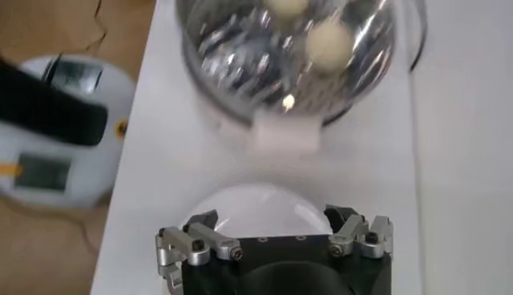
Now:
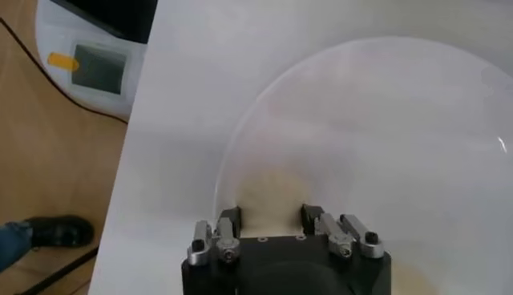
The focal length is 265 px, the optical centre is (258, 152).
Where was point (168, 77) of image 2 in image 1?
[124, 213]
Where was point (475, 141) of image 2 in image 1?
[294, 228]
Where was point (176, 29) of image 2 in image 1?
[128, 183]
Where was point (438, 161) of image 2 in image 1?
hidden
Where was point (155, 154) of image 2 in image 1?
[118, 261]
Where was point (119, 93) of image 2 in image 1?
[62, 188]
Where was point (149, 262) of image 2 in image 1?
out of view
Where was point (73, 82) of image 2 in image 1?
[15, 185]
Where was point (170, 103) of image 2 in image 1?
[126, 228]
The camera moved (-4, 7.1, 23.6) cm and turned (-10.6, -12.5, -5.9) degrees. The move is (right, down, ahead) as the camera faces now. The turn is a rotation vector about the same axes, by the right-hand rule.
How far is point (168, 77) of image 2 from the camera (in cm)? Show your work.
Match in image 1: (124, 213)
Lens distortion: small
With the camera's turn undone = (124, 213) rotated by (10.6, 12.5, 5.9) degrees = (190, 150)
Shift in y = 150 - 77 = 73 px
Pixels from centre = 150 - 152 = -2 px
Depth = (focal length × move down - pixels from centre × move ahead) / shift = (265 × 7.1 - (-2) × 23.6) / 73 = (1881.5 - (-47.2)) / 73 = 1928.7 / 73 = 26.4 cm
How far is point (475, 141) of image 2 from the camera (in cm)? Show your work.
Match in image 1: (294, 228)
Lens distortion: small
With the camera's turn undone = (294, 228) rotated by (10.6, 12.5, 5.9) degrees = (347, 186)
Shift in x = 347 - 475 = -128 px
Pixels from centre = 347 - 258 = 89 px
Depth = (focal length × move right - pixels from centre × move ahead) / shift = (265 × (-4) - 89 × 23.6) / (-128) = (-1060 - 2100.4) / (-128) = -3160.4 / (-128) = 24.7 cm
